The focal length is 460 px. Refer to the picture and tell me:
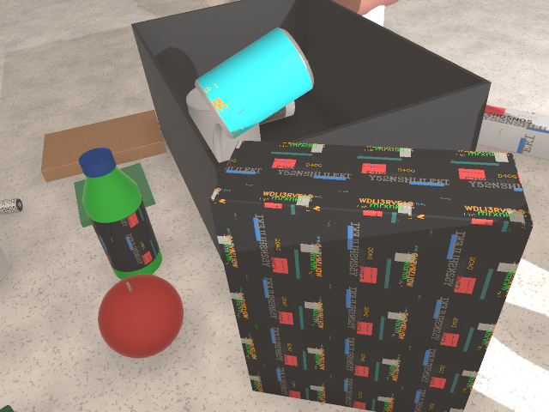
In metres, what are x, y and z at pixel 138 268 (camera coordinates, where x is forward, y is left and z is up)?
(0.486, 0.143, -0.065)

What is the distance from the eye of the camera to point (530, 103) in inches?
27.75

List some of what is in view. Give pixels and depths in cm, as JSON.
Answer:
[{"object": "box", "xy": [111, 134], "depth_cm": 70.1}, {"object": "bottle", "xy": [118, 215], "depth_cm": 44.0}, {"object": "can", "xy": [256, 82], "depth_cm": 46.4}]

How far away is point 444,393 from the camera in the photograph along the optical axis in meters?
0.329

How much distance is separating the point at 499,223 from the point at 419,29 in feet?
2.813

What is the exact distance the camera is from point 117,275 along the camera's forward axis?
19.57 inches

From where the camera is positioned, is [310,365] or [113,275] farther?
[113,275]

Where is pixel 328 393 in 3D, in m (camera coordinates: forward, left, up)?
(0.365, -0.042, -0.148)

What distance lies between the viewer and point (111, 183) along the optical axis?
430 mm

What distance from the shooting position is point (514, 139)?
0.603 m

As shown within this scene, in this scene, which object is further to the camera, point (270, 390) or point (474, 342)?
point (270, 390)

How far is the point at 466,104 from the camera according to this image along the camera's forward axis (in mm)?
416

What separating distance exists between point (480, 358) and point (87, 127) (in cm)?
64.4

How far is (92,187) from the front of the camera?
0.428 meters

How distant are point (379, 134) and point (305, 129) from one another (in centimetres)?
31.1

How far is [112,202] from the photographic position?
43.2cm

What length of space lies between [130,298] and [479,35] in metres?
0.854

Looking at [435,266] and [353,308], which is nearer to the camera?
[435,266]
